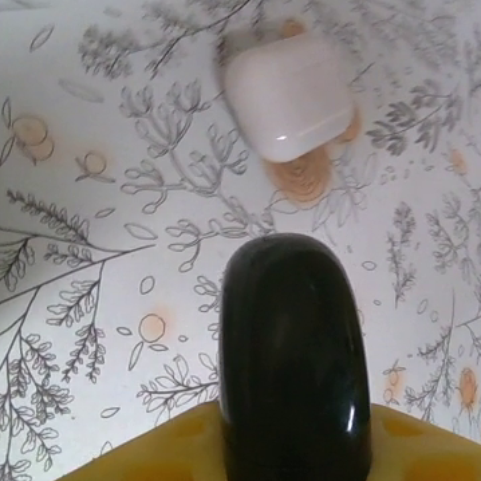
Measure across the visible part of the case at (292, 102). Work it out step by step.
Actual size ≈ 4.4 cm
Endpoints: (276, 40), (306, 151)
Size in pixels = √((306 - 276)² + (151 - 40)²) = 115 px
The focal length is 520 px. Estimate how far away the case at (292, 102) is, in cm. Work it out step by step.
Depth = focal length × actual size / size in pixels = 520 × 4.4 / 115 = 19.9 cm
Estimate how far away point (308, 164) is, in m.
0.23
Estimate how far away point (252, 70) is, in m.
0.19
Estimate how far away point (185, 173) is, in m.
0.18
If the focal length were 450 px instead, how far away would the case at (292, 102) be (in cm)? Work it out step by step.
Depth = focal length × actual size / size in pixels = 450 × 4.4 / 115 = 17.2 cm
